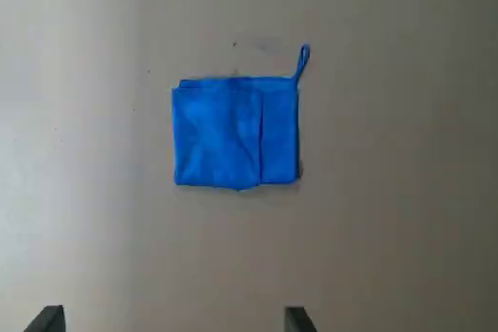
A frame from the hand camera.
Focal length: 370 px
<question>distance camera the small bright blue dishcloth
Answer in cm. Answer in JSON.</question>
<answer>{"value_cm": 50.5}</answer>
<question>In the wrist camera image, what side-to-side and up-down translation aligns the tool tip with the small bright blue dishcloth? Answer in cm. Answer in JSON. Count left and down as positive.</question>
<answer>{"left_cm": -5.9, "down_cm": -8.8}</answer>
